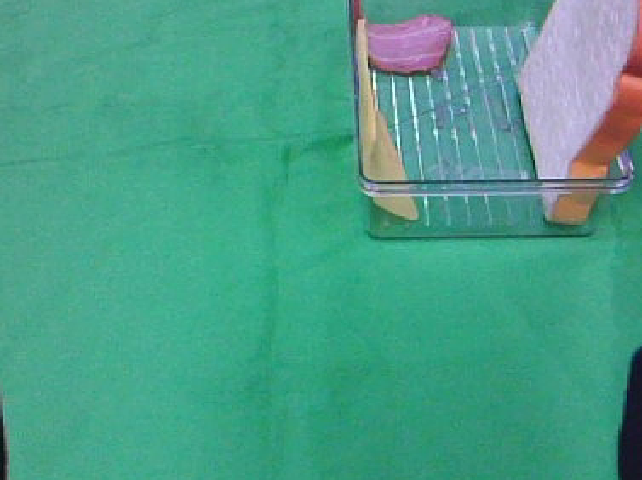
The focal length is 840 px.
how far to the bread slice at (598, 57) from the fingertips
Use centimetres. 32.2 centimeters
